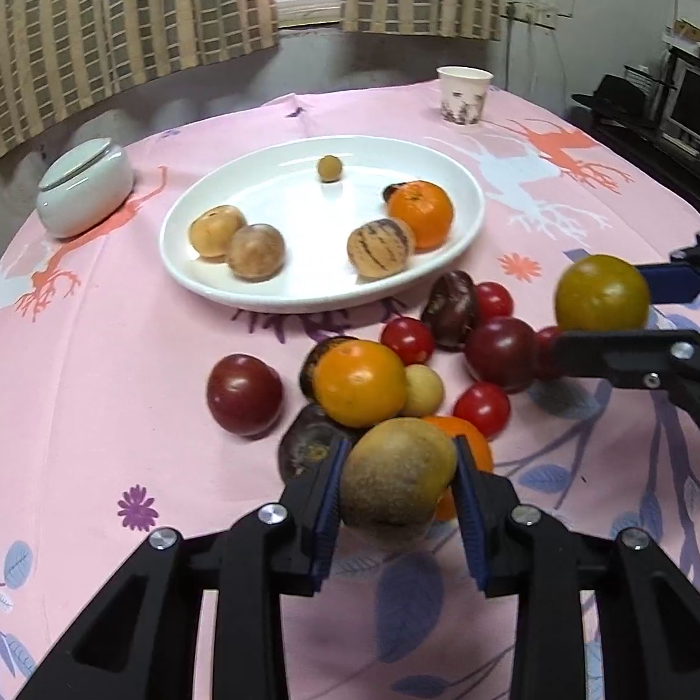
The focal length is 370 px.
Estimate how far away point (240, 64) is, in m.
0.72
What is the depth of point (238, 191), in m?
0.31
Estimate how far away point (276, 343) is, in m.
0.21
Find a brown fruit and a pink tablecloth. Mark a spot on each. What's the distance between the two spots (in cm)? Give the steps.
Brown fruit: pixel (398, 477), depth ≈ 8.9 cm
Pink tablecloth: pixel (95, 389), depth ≈ 18.4 cm
Offset in the image plane ≈ 19.8 cm
Depth offset = 18.4 - 8.9 = 9.5 cm
Straight-line distance = √(offset in the image plane² + depth offset²) = √(19.8² + 9.5²) = 22.0 cm
